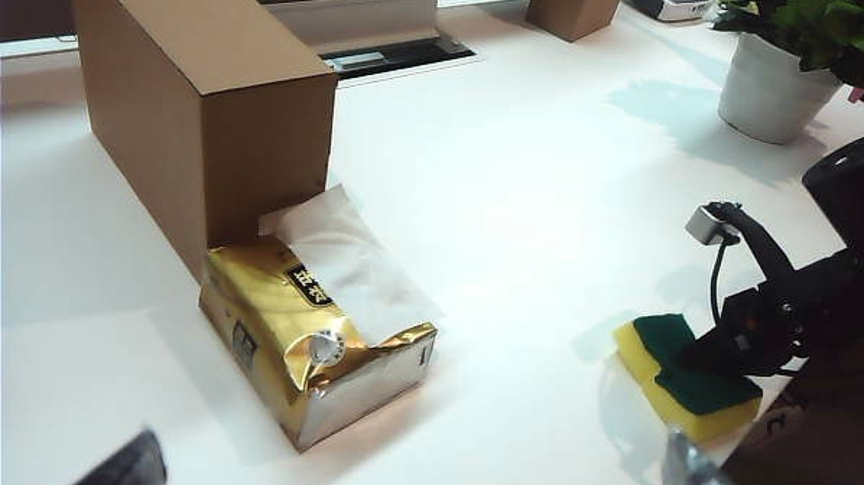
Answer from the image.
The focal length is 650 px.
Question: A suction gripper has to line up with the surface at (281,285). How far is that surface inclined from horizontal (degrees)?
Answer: around 13 degrees

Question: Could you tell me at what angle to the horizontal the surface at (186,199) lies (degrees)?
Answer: around 88 degrees

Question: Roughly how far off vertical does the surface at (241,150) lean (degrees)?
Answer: around 1 degree

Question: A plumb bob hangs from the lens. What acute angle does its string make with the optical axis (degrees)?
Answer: around 50 degrees

